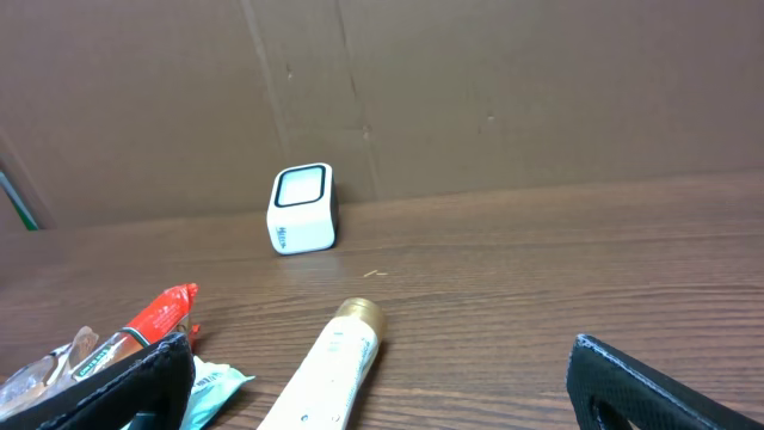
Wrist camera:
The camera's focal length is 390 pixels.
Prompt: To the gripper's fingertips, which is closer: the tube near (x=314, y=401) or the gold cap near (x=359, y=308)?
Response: the tube

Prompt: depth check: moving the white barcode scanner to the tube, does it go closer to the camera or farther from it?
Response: closer

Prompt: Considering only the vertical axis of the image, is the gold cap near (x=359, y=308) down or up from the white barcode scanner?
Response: down

